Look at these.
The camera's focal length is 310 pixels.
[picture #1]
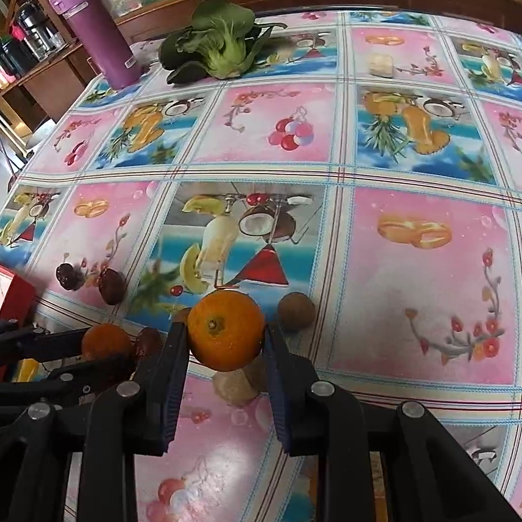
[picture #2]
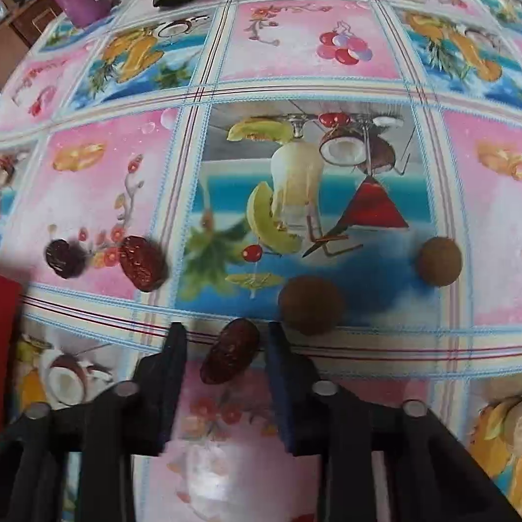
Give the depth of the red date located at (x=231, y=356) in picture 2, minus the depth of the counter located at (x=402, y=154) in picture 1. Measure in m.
-0.086 meters
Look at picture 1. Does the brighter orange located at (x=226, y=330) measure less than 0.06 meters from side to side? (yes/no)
yes
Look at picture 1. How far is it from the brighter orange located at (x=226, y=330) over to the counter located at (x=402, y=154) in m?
0.199 meters
